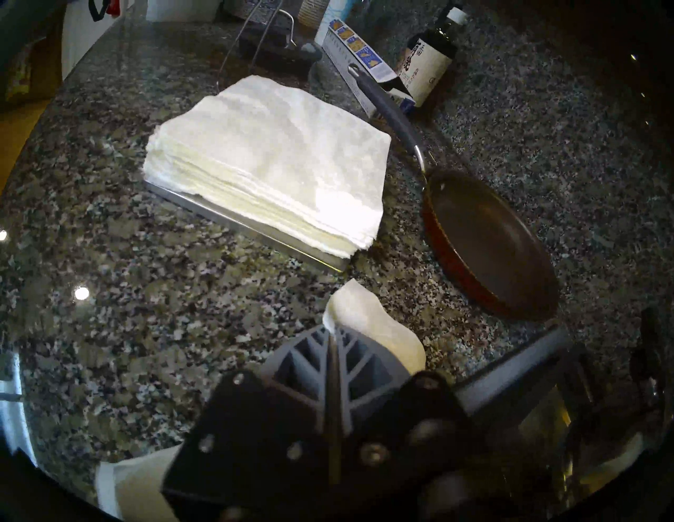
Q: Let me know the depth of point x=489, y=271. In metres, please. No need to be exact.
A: Approximately 0.28 m
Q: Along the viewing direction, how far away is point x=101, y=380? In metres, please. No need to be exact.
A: Approximately 0.11 m
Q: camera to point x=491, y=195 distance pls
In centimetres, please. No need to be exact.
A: Approximately 34 cm
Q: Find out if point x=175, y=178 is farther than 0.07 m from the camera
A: Yes
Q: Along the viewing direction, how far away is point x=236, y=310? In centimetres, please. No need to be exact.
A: Approximately 16 cm
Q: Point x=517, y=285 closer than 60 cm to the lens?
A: Yes
